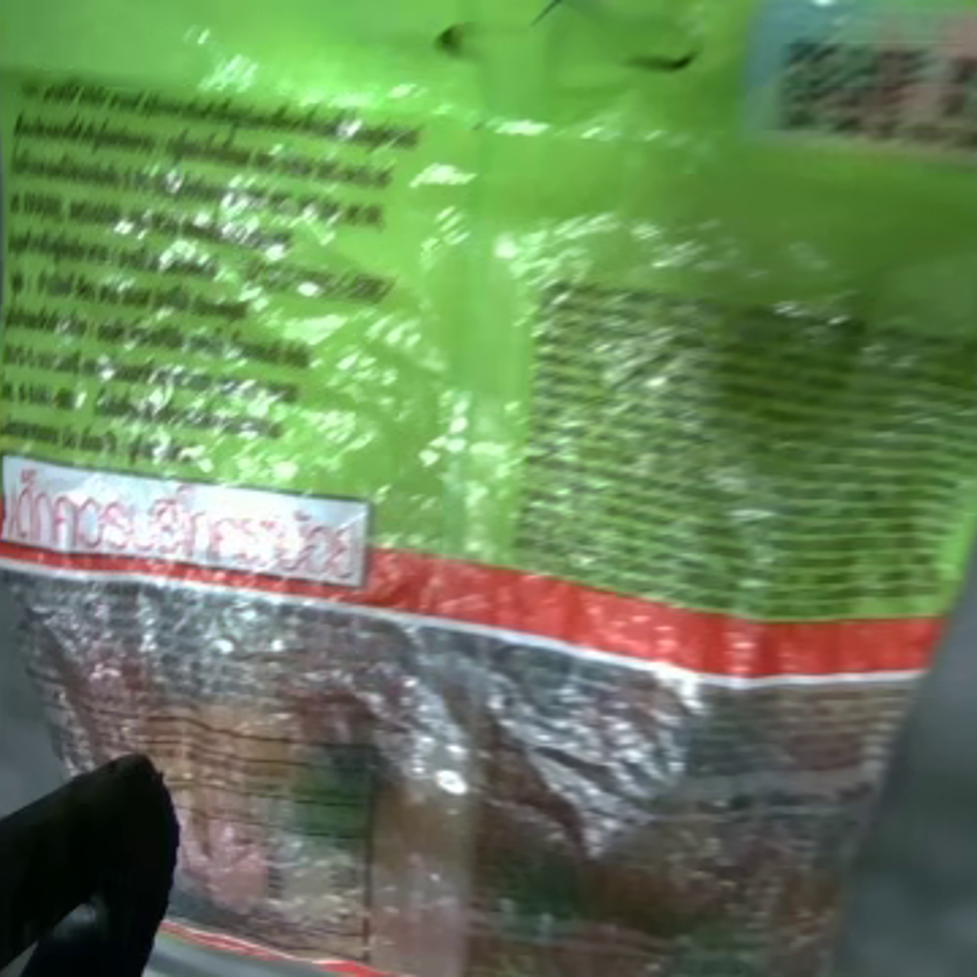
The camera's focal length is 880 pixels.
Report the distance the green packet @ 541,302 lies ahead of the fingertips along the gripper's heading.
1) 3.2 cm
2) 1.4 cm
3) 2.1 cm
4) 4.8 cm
1
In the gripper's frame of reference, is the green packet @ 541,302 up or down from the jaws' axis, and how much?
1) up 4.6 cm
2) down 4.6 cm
1
